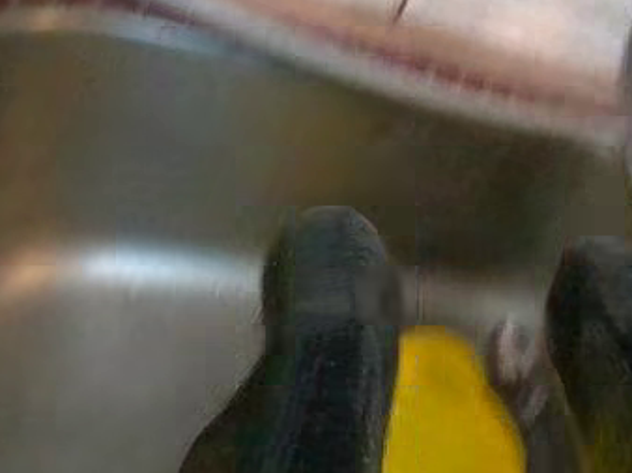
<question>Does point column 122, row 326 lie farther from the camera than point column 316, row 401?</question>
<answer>Yep</answer>
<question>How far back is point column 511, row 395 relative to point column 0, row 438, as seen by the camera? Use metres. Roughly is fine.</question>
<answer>0.11 m</answer>
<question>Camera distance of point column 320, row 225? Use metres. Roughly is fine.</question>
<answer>0.10 m</answer>
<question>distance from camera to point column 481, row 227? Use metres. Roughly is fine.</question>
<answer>0.46 m</answer>
